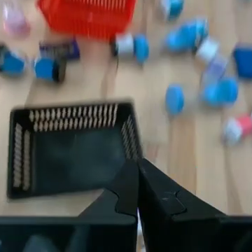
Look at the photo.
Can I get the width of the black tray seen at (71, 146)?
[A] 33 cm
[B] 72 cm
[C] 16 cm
[C] 16 cm
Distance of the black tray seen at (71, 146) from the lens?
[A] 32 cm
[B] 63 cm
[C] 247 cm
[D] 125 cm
[A] 32 cm
